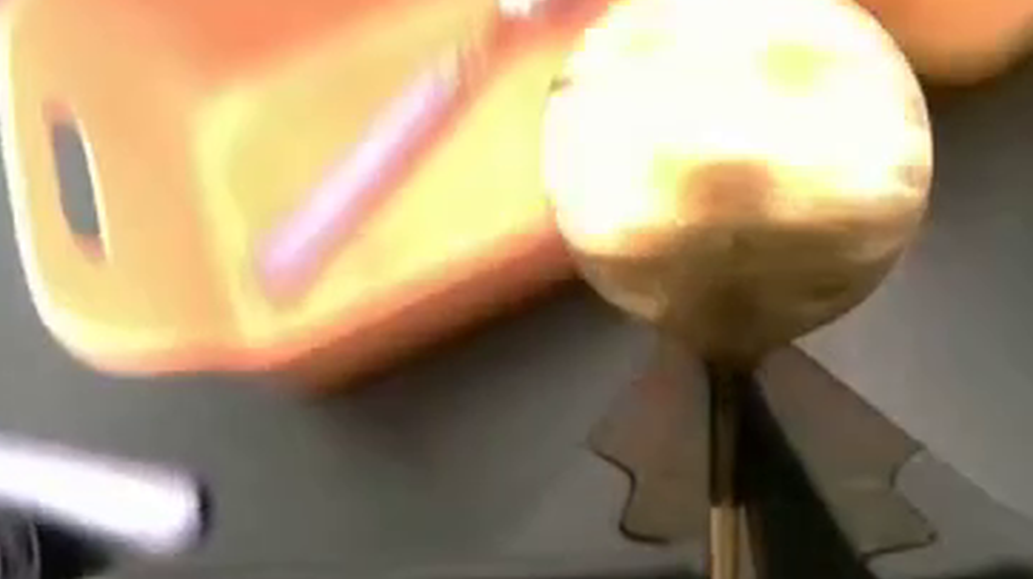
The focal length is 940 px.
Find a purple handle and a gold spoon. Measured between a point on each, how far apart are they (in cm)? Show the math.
Purple handle: pixel (309, 232), depth ~ 29.5 cm
Gold spoon: pixel (734, 126), depth ~ 8.7 cm
Gap in the image plane ~ 11.1 cm
Depth gap = 29.5 - 8.7 = 20.8 cm
Distance = sqrt(gap in the image plane**2 + depth gap**2) = sqrt(11.1**2 + 20.8**2) = 23.6 cm
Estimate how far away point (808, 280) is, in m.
0.09
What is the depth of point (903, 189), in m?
0.09
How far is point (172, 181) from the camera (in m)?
0.30
